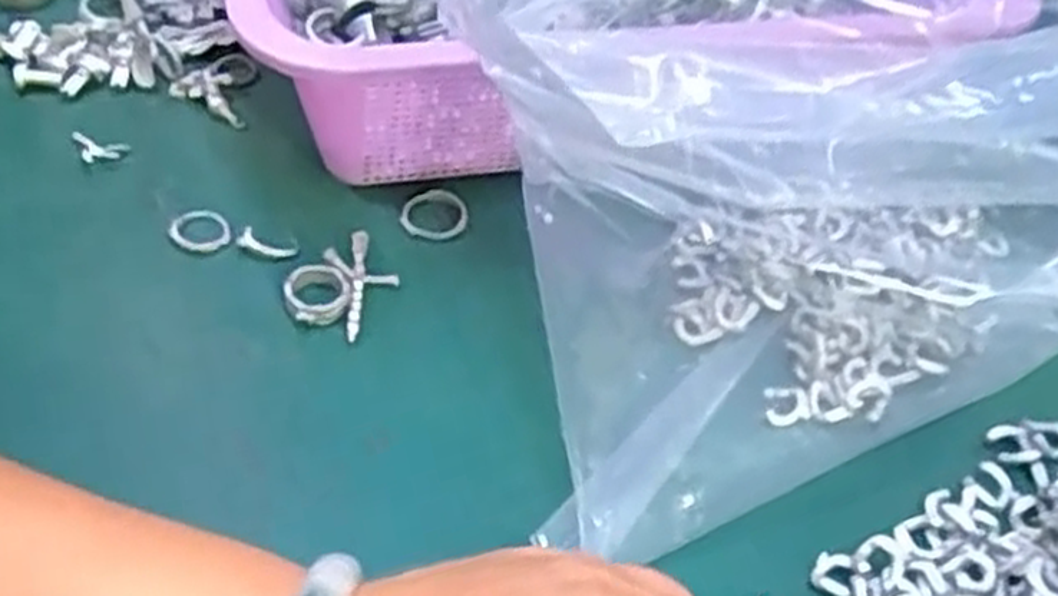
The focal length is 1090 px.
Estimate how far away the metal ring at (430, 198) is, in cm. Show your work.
Edge pixels: (399, 216), (469, 216)
True size ≈ 2.6 cm
Size in pixels = 469 − 399 = 70 px
Distance = focal length × true size / size in pixels = 1090 × 2.6 / 70 = 40.5 cm
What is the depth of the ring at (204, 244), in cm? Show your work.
Edge pixels: (166, 231), (232, 231)
True size ≈ 2.4 cm
Size in pixels = 232 − 166 = 66 px
Distance = focal length × true size / size in pixels = 1090 × 2.4 / 66 = 39.6 cm
